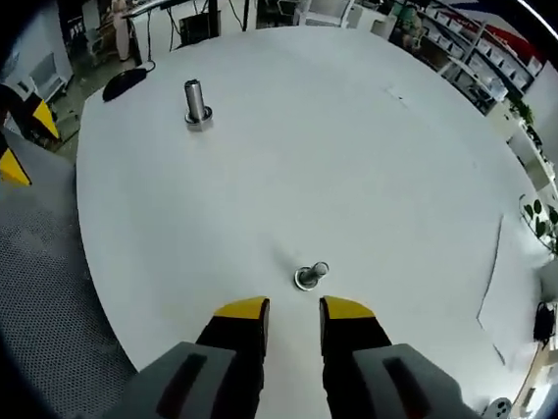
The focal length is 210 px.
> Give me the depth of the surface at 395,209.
8.6 in
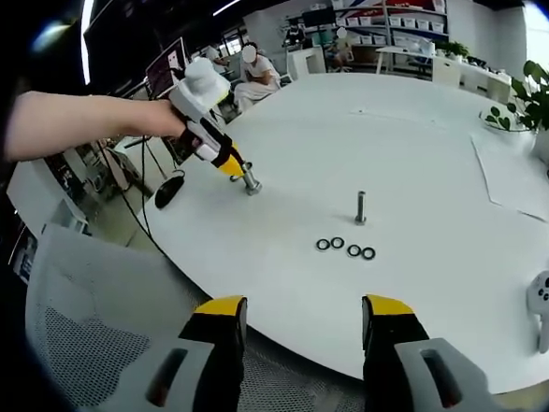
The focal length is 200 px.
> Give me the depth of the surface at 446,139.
12.6 in
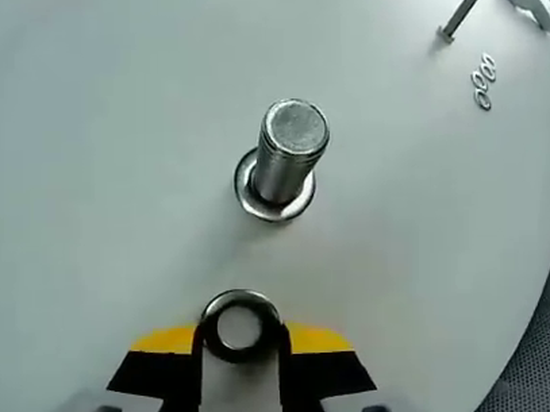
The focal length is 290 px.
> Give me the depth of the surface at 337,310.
5.1 in
